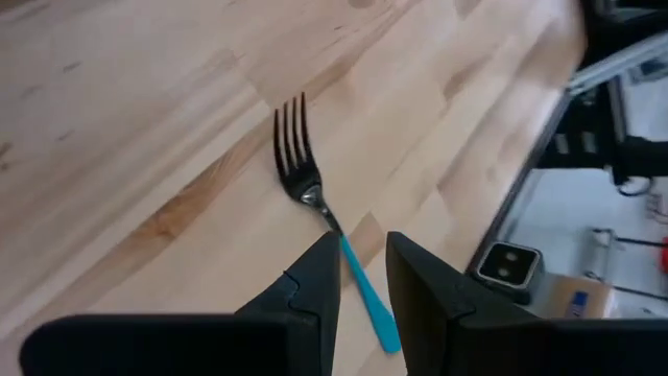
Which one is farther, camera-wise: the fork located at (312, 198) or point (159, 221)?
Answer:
fork located at (312, 198)
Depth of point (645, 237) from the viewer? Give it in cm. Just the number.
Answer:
327.5
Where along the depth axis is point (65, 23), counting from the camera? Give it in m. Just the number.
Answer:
0.129
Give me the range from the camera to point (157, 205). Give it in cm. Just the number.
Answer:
15.3
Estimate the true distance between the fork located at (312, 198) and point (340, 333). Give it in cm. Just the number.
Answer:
9.6
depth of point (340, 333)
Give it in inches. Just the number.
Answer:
8.9
